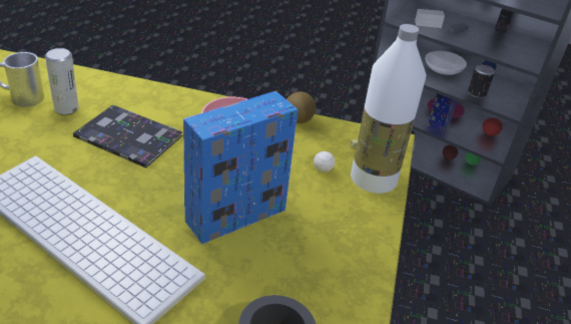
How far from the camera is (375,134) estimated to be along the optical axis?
1056 mm

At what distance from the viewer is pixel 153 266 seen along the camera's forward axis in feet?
3.003

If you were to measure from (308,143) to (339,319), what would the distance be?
0.428m

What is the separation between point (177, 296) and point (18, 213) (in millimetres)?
323

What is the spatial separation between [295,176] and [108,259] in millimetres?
392

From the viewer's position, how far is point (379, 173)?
110.0cm

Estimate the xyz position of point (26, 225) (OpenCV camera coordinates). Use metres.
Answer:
(-0.427, 0.105, 0.958)

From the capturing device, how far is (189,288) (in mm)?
898

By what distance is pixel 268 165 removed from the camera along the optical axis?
96.9 cm

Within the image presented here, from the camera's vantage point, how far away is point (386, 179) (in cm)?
111.0

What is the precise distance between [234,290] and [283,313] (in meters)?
0.097

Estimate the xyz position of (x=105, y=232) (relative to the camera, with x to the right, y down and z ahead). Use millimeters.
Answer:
(-295, 116, 964)

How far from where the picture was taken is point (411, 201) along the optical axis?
2.553m

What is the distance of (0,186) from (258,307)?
52.4 centimetres

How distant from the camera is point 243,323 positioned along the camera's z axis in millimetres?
815

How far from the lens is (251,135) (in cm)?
90.7

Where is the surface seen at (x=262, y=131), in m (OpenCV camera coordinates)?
(-0.035, -0.046, 0.916)
